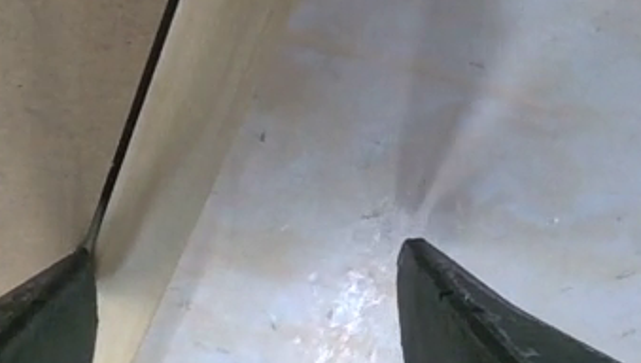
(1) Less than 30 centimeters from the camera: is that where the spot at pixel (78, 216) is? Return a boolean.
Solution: true
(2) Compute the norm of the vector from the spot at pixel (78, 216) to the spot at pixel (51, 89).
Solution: 2.9 centimeters
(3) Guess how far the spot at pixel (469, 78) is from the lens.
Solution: 13.4 centimeters
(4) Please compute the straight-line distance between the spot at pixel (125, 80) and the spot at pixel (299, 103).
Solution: 2.9 centimeters
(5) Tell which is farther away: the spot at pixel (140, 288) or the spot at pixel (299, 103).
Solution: the spot at pixel (140, 288)
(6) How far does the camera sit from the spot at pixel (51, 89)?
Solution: 13.3 centimeters
